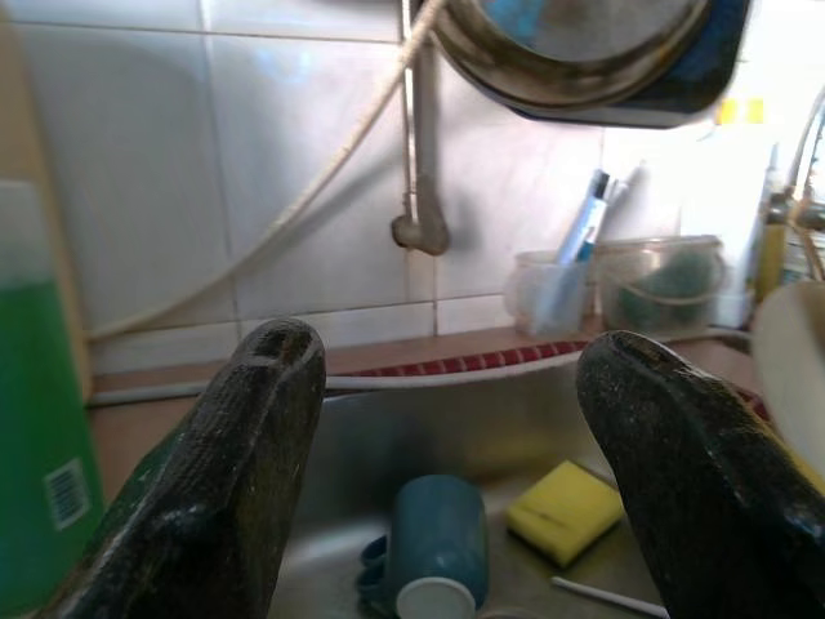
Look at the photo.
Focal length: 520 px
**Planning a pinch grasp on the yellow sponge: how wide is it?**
6.8 centimetres

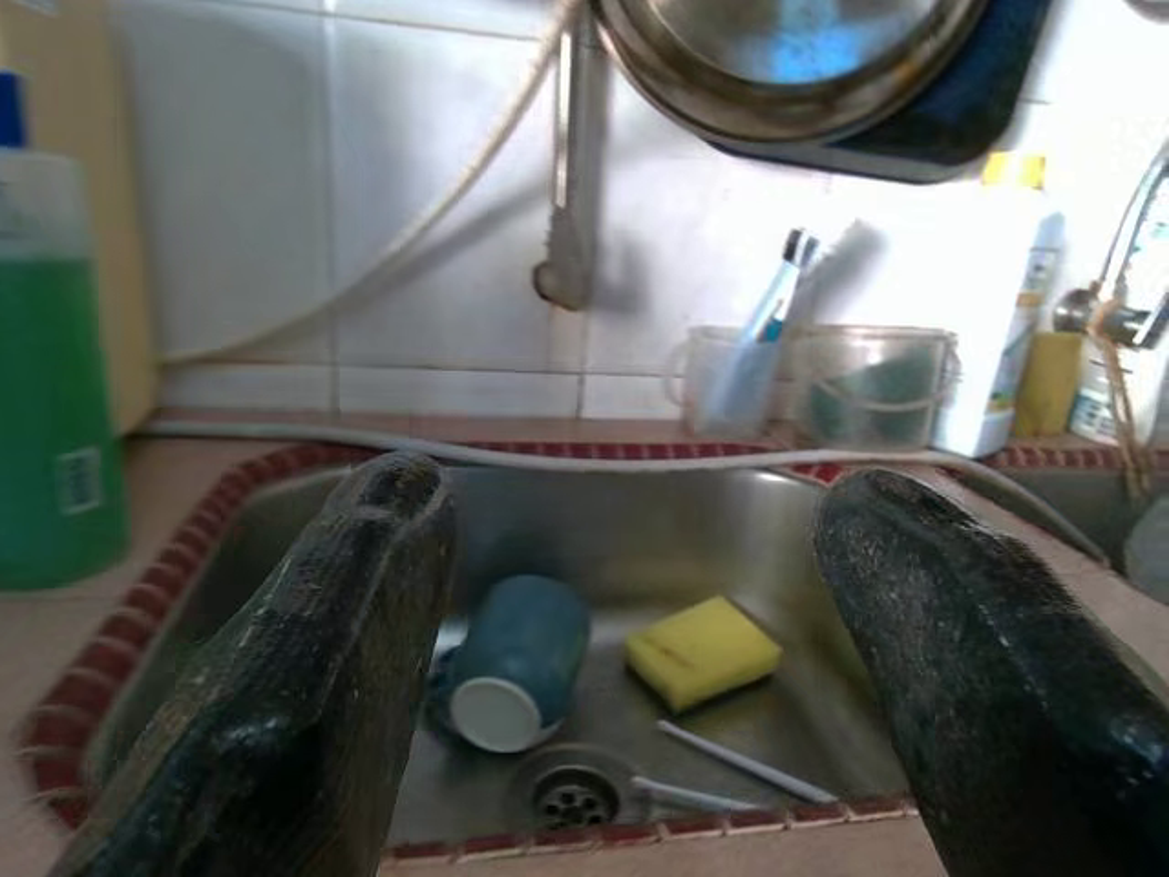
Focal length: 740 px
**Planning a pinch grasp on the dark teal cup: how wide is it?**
7.6 centimetres

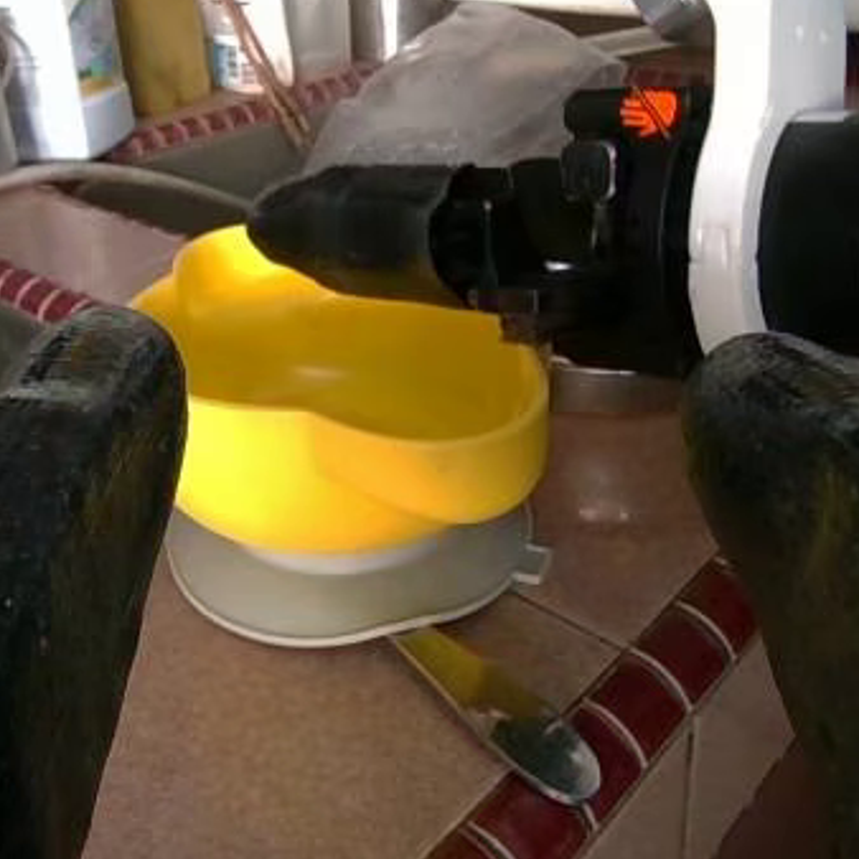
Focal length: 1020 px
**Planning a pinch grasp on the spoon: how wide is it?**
1.4 centimetres

